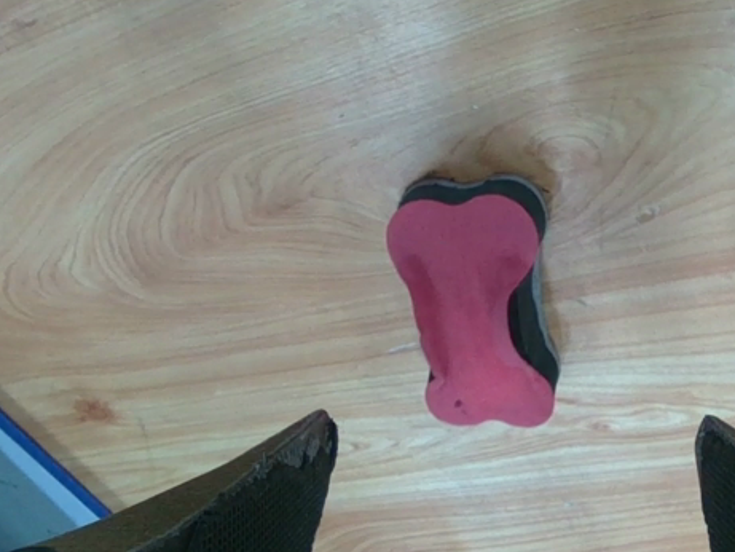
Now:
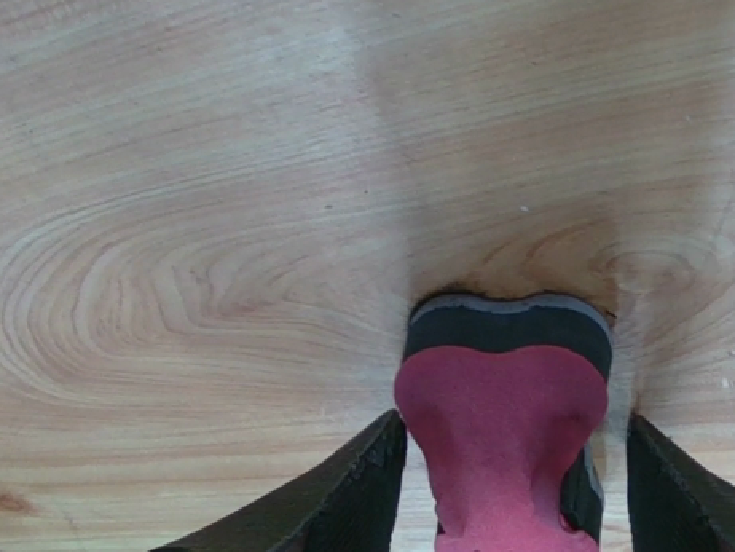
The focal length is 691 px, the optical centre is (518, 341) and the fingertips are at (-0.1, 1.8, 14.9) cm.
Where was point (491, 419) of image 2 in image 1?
[458, 264]
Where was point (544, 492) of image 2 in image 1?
[503, 333]
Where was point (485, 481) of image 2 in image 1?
[459, 325]
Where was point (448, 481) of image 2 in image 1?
[432, 325]
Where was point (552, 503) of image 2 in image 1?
[510, 342]
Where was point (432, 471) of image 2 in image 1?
[419, 317]
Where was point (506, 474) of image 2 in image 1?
[474, 318]
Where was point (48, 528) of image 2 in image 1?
[125, 437]
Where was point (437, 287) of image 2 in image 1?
[419, 176]
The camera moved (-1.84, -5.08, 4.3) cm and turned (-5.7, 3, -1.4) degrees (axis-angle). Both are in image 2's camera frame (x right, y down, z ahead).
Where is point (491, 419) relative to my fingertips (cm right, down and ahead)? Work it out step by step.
Same point in image 1: (458, 264)
Lens distortion: small
Corrected for the turn = (458, 264) rotated by (5.7, -3, 1.4) degrees = (423, 191)
Shift in y = 191 − 419 = -228 px
Pixels from centre = 191 − 341 = -150 px
Depth = (focal length × move down − pixels from centre × move ahead) ÷ shift = (691 × (-5.08) − (-150) × 4.3) ÷ (-228) = (-3510.28 − (-645)) ÷ (-228) = -2865.28 ÷ (-228) = 12.6 cm
Right of the camera = (x − centre x) × depth ÷ focal length = (491 − 518) × 12.6 ÷ 691 = -0.5 cm
Down from the camera = (y − centre y) × depth ÷ focal length = (419 − 341) × 12.6 ÷ 691 = 1.4 cm
From the fingertips = (right, down, depth) − fingertips = (-0.5, 1.4, 12.6) − (-0.1, 1.8, 14.9) = (-0.4, -0.4, -2.3) cm
If I closed now, would that point be between the fingertips? no
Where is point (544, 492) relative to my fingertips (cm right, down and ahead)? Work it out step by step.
Same point in image 1: (503, 333)
Lens distortion: small
Corrected for the turn = (503, 333) rotated by (5.7, -3, 1.4) degrees = (468, 263)
Shift in y = 263 − 492 = -229 px
Pixels from centre = 263 − 341 = -78 px
Depth = (focal length × move down − pixels from centre × move ahead) ÷ shift = (691 × (-5.08) − (-78) × 4.3) ÷ (-229) = (-3510.28 − (-335.4)) ÷ (-229) = -3174.88 ÷ (-229) = 13.9 cm
Right of the camera = (x − centre x) × depth ÷ focal length = (544 − 518) × 13.9 ÷ 691 = 0.5 cm
Down from the camera = (y − centre y) × depth ÷ focal length = (492 − 341) × 13.9 ÷ 691 = 3.0 cm
From the fingertips = (right, down, depth) − fingertips = (0.5, 3.0, 13.9) − (-0.1, 1.8, 14.9) = (0.6, 1.2, -1.0) cm
If I closed now, would that point be between the fingertips? yes
